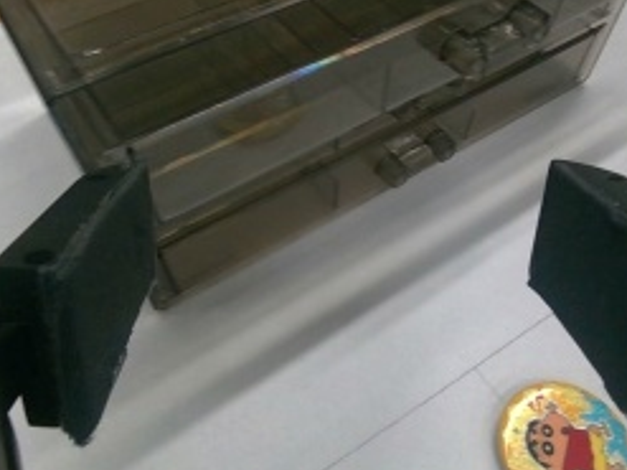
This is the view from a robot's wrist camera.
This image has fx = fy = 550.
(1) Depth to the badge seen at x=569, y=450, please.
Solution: 16.9 cm.
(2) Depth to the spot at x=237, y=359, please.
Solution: 19.2 cm.
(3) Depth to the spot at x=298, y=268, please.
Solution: 21.4 cm.
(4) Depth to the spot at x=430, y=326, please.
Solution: 20.0 cm.
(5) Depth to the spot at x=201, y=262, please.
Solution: 19.7 cm.
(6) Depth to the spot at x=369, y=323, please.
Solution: 20.0 cm.
